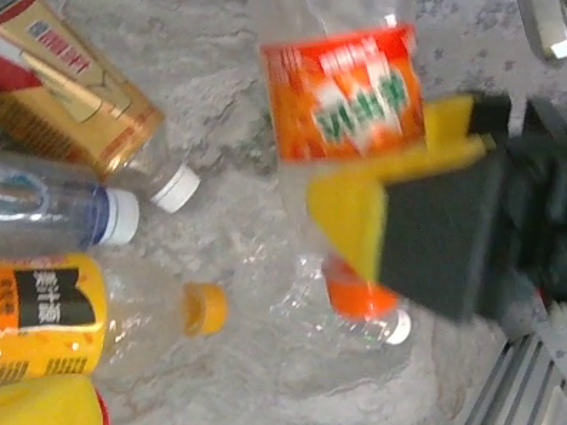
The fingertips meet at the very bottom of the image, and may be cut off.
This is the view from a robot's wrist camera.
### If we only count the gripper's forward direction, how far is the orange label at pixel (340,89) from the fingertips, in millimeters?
113 mm.

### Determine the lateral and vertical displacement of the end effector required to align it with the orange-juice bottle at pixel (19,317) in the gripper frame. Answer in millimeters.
Left 150 mm, down 76 mm.

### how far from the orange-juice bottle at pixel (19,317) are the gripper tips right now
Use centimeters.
20.6 cm.

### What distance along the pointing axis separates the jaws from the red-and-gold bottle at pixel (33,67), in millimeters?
216 mm.

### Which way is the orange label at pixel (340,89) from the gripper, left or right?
Left.

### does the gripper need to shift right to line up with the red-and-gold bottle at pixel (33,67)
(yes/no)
No.

